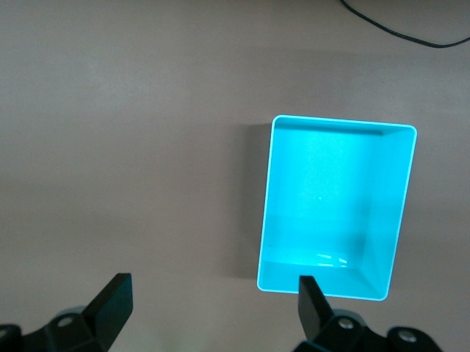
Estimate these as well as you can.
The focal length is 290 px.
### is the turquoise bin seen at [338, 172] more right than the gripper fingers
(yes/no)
yes

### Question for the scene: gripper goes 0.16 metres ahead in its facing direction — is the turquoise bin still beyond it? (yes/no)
yes

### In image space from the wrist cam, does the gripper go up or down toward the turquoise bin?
Camera frame says up.

